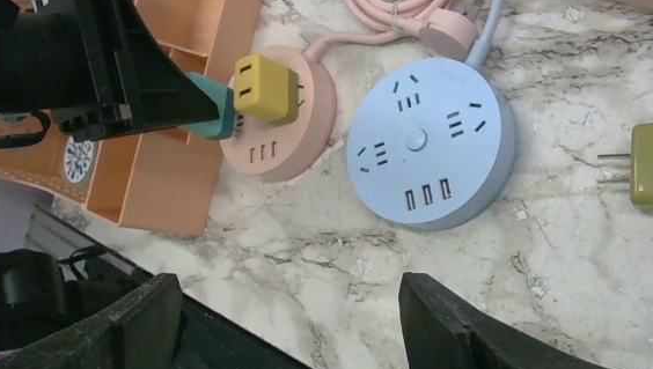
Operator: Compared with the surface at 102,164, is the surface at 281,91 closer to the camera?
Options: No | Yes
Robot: Yes
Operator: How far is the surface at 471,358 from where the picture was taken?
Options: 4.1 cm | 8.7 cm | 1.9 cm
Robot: 8.7 cm
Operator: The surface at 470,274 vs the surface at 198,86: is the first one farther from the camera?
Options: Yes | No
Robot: No
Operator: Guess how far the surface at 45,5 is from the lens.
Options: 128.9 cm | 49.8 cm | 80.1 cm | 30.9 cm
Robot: 30.9 cm
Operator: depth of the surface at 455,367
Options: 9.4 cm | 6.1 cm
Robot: 9.4 cm
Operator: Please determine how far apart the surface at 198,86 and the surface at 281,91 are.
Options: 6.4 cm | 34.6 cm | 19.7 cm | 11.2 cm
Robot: 6.4 cm
